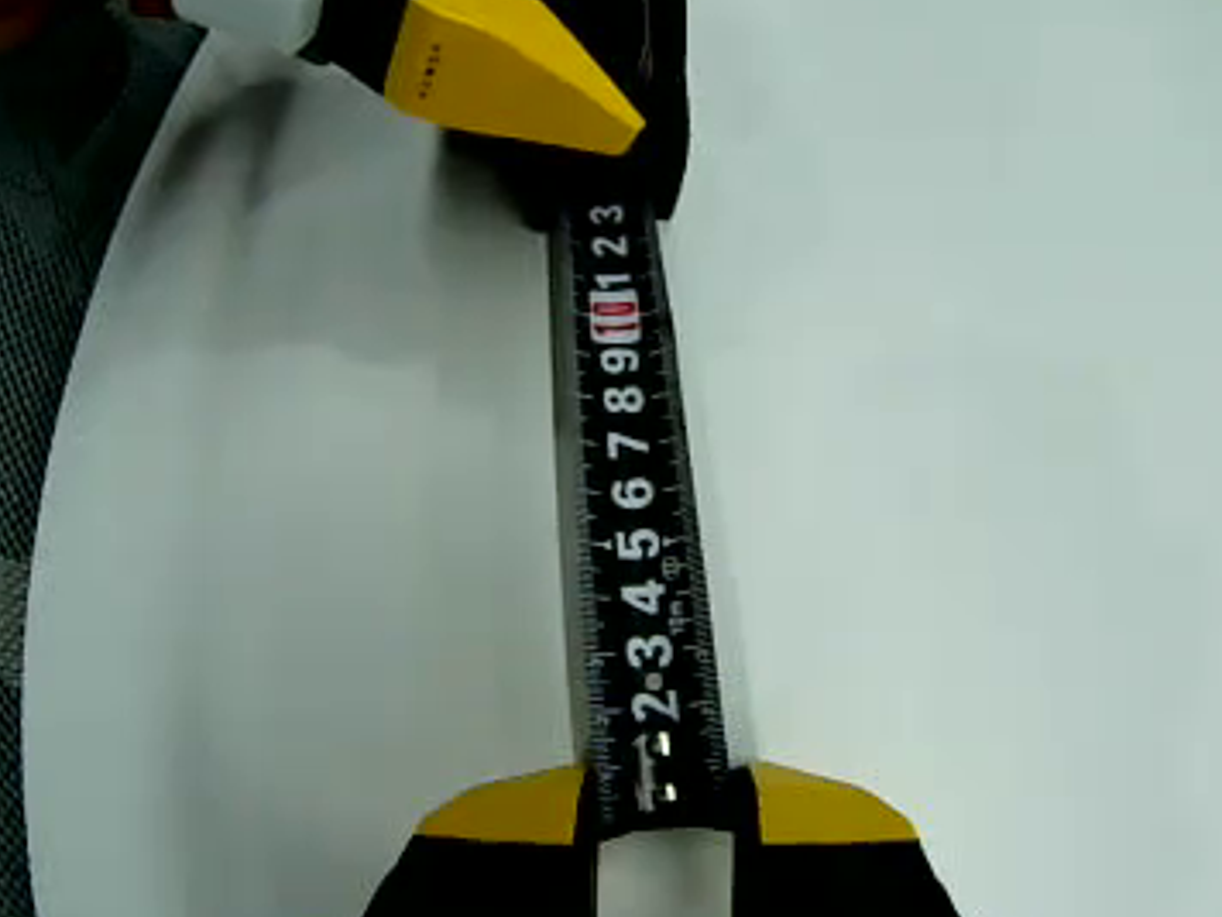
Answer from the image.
Query: From this photo, how wide is the tape measure in centimetres? A rough figure will do. Just the number.
Result: 2
Query: How far away does the tape measure sit from the point where this was shot in centimetres? A rough figure will do. Just the number.
Result: 12
